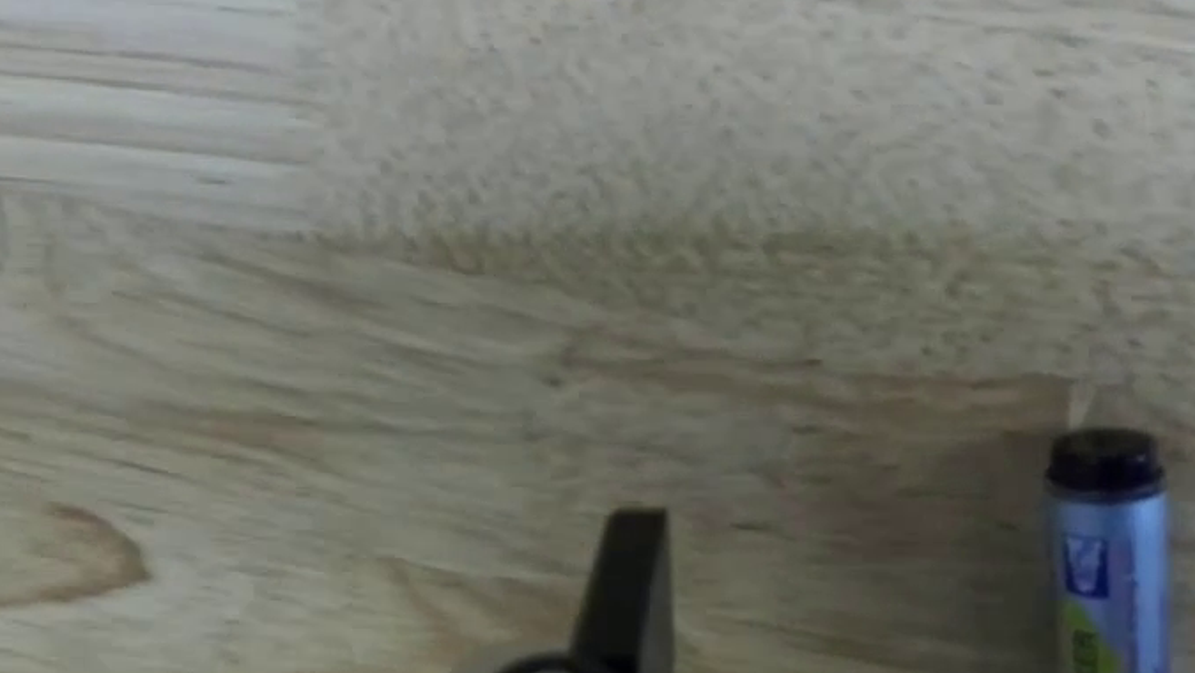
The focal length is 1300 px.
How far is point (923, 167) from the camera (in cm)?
20.2
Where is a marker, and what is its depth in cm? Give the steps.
Position in the image: (1103, 502)
Endpoints: (1060, 637), (1167, 634)
Size in pixels = √((1167 − 1060)² + (637 − 634)²) = 107 px
Real size ≈ 1.6 cm
Distance = focal length × real size / size in pixels = 1300 × 1.6 / 107 = 19.4 cm
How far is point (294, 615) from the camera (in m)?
0.222
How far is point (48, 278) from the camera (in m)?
0.208
